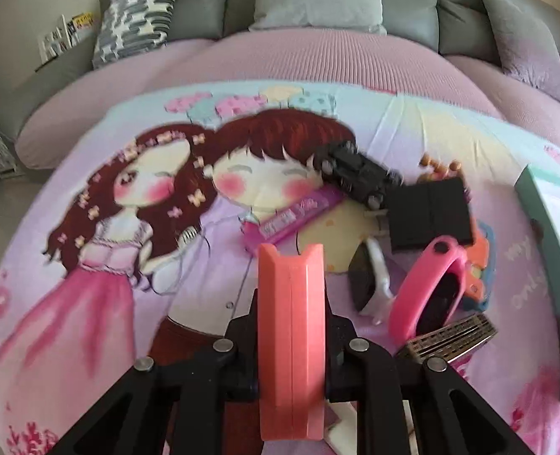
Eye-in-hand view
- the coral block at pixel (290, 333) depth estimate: 7 centimeters
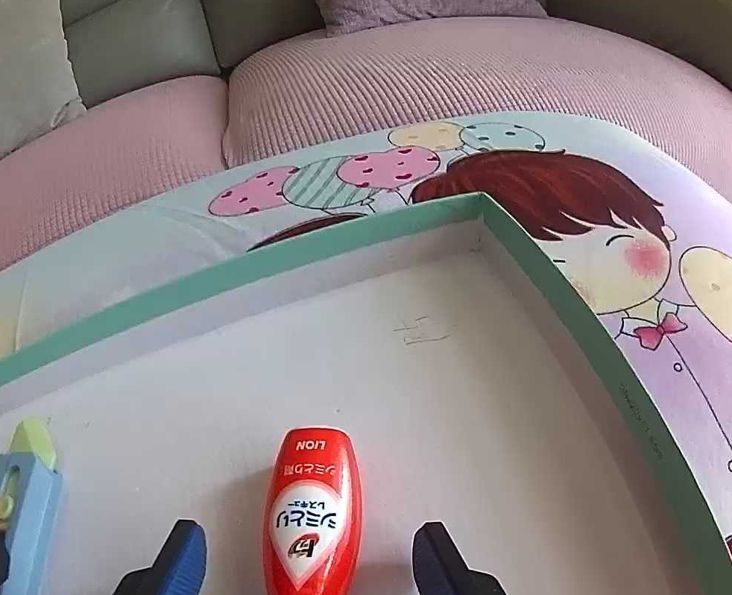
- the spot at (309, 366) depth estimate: 17 centimeters
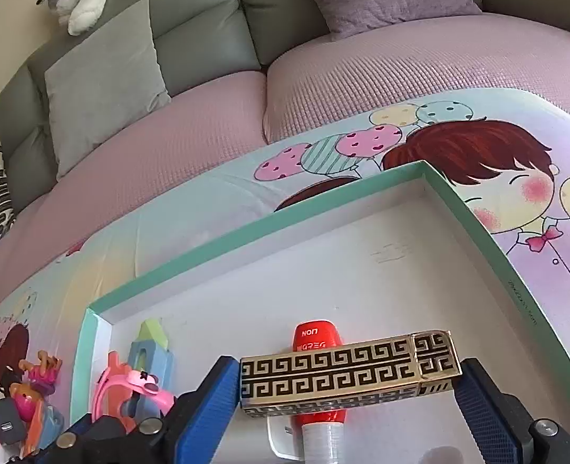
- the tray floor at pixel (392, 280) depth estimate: 18 centimeters
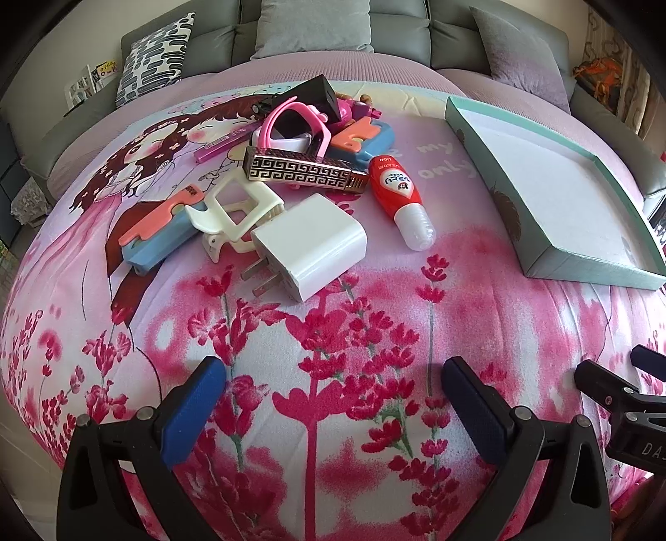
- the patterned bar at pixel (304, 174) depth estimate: 14 centimeters
